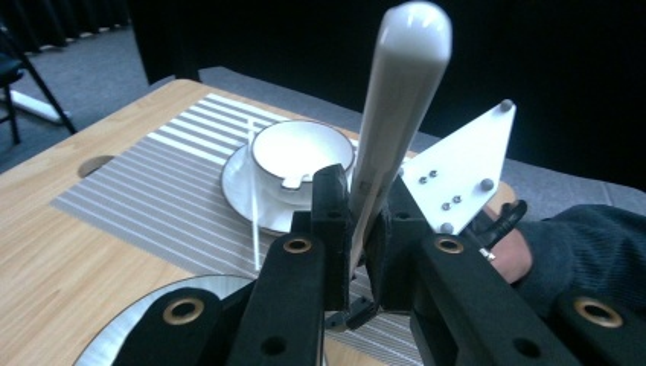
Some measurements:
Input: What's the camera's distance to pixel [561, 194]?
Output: 133.4 cm
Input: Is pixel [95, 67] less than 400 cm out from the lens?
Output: yep
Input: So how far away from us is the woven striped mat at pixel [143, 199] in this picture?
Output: 39.1 cm
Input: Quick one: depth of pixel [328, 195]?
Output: 9.1 cm
